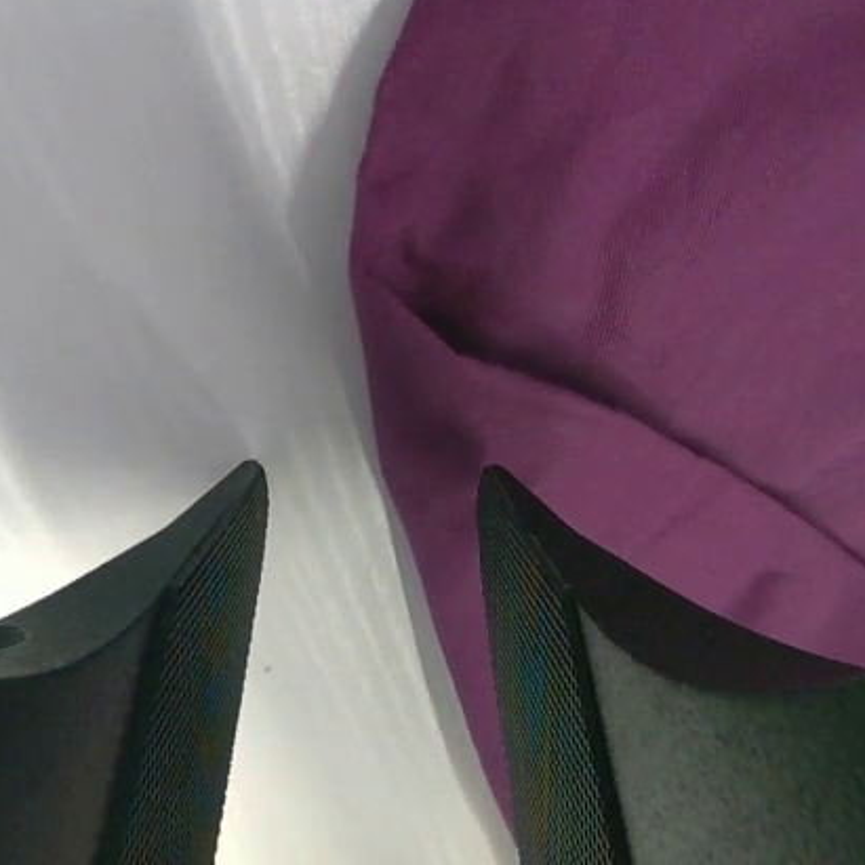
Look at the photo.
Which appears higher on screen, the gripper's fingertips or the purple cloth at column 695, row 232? the purple cloth at column 695, row 232
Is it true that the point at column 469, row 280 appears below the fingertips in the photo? no
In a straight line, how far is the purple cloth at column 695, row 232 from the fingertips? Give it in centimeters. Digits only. 7.3
